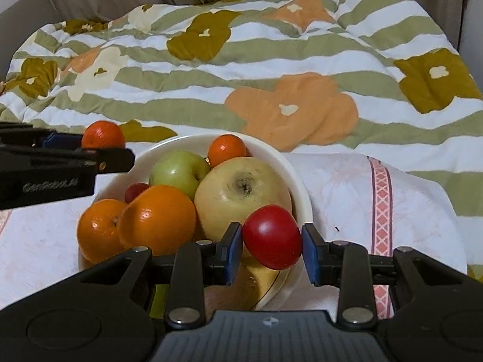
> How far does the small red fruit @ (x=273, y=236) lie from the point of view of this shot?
Its depth is about 13.3 cm.
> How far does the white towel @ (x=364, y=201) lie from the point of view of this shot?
Its depth is about 24.0 cm.
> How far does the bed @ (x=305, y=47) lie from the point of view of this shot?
Its depth is about 68.7 cm.
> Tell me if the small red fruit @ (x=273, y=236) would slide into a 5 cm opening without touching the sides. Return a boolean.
true
